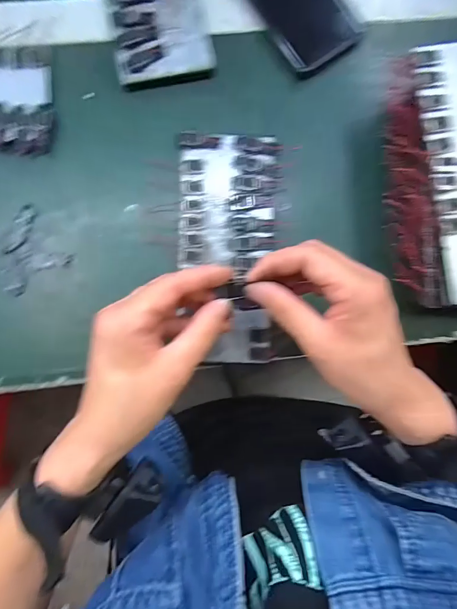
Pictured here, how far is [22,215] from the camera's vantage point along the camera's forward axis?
30.9 cm

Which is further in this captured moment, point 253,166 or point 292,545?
point 253,166

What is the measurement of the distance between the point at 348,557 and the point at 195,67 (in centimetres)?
38.5

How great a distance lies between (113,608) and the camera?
0.194m

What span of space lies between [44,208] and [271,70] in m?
0.241

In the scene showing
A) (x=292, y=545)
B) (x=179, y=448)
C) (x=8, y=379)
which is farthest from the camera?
(x=179, y=448)

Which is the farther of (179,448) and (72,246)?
(179,448)

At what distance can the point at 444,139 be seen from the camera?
0.271 metres

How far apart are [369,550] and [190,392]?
0.295m

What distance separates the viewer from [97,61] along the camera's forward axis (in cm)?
31.1

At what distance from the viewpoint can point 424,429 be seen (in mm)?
230

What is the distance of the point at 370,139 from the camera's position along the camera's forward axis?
30.5 centimetres

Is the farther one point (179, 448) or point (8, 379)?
point (179, 448)

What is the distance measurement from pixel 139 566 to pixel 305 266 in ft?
0.721

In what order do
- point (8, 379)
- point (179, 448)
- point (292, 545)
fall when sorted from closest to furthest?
point (292, 545), point (8, 379), point (179, 448)

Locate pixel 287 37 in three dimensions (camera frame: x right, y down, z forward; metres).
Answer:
(0.054, -0.246, 0.325)

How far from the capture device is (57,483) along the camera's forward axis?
0.218m

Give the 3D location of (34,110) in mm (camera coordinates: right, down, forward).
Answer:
(-168, -167, 304)

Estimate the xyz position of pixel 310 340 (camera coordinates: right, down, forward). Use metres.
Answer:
(0.053, 0.023, 0.227)

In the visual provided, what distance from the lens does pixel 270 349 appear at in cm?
31.1

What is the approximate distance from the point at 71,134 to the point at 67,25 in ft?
0.313

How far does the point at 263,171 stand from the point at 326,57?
0.124 m

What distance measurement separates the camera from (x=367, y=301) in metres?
0.208
